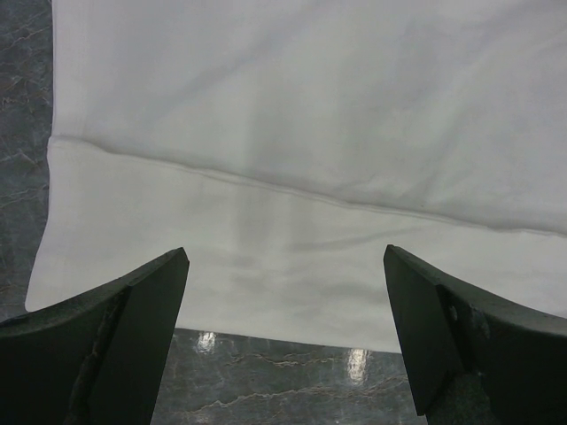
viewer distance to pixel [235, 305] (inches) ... 10.1
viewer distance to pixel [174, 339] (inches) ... 10.4
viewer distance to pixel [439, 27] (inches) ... 9.7
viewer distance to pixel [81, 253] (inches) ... 9.7
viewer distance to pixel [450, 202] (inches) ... 10.0
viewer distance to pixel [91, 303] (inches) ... 3.5
